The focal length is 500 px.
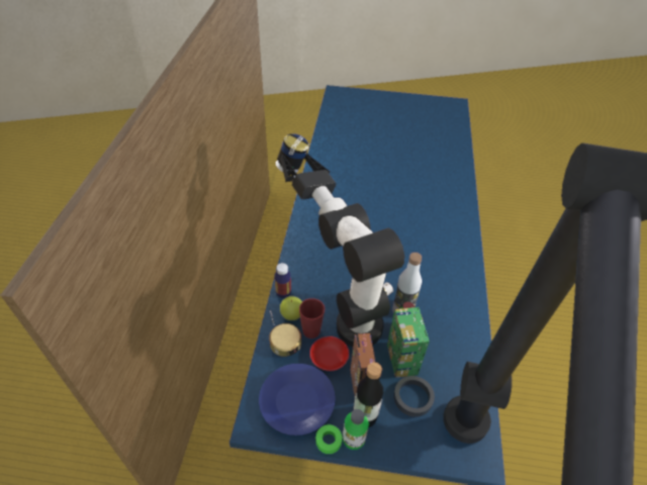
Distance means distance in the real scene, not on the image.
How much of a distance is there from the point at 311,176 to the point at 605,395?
1.005 metres

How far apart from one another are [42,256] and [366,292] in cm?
68.5

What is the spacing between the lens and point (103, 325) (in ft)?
3.709

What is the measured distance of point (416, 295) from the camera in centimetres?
135.8

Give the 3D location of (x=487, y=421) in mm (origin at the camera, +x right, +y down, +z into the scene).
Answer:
(388, 424, 1191)

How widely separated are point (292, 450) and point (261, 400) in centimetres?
13.8

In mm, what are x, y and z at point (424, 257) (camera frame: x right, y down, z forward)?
(317, 46, 1589)

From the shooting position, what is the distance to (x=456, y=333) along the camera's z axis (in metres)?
1.397

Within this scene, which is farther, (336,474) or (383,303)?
(336,474)

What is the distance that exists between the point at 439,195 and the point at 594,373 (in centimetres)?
131.0

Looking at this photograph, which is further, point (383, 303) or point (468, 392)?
point (383, 303)

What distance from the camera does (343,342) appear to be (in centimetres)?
134.3

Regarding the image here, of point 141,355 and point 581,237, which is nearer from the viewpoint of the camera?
point 581,237

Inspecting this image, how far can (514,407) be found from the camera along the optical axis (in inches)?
78.75

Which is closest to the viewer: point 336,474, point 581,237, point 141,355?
point 581,237

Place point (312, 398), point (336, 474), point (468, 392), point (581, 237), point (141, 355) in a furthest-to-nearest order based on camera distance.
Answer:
point (336, 474) > point (141, 355) > point (312, 398) > point (468, 392) > point (581, 237)

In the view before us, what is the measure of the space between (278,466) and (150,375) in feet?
2.201

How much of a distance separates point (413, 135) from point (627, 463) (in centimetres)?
167.4

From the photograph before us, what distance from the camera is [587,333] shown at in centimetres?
54.3

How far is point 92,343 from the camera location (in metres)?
1.091

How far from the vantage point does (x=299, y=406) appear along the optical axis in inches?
48.72

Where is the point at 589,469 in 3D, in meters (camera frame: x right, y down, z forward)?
(0.260, 0.222, 0.493)

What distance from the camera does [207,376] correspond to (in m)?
2.025
